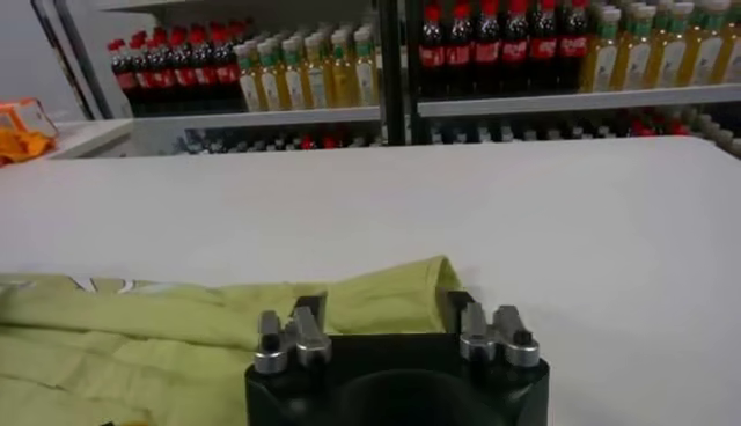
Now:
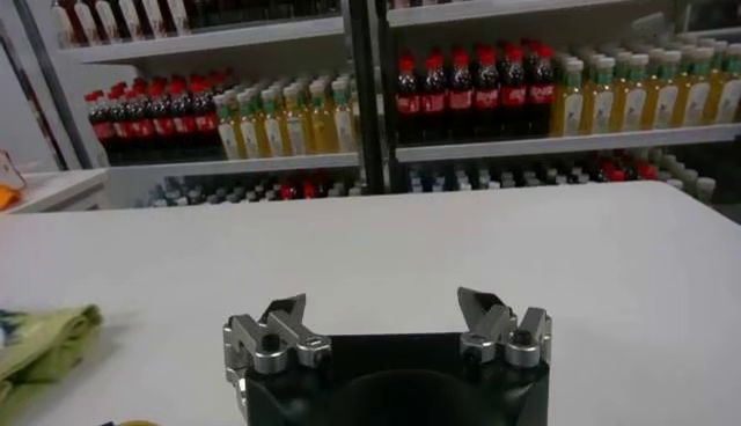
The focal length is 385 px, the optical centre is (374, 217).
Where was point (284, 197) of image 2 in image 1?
[303, 149]
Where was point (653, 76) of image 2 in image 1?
[696, 27]
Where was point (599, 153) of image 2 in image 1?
[629, 111]
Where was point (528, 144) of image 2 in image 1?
[555, 99]
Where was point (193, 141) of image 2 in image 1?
[215, 93]
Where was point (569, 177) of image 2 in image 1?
[595, 136]
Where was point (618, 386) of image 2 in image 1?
[633, 324]
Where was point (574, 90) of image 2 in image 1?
[608, 43]
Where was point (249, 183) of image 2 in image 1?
[269, 137]
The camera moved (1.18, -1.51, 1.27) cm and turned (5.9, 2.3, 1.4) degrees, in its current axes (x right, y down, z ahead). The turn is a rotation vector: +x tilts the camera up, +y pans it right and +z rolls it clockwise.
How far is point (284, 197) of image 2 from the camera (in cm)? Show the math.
Match in image 1: (303, 149)
Lens distortion: small
Without the rotation = (303, 149) rotated by (-5.9, -2.3, -1.4) degrees = (287, 191)
Shift in y = 191 - 197 = -6 px, too small to triangulate
Depth by eye ≈ 121.6 cm
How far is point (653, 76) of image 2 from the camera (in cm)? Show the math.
Match in image 1: (696, 27)
Lens distortion: small
Without the rotation = (696, 27) rotated by (-5.9, -2.3, -1.4) degrees = (654, 72)
Shift in y = 72 - 76 = -4 px, too small to triangulate
Depth by eye ≈ 96.9 cm
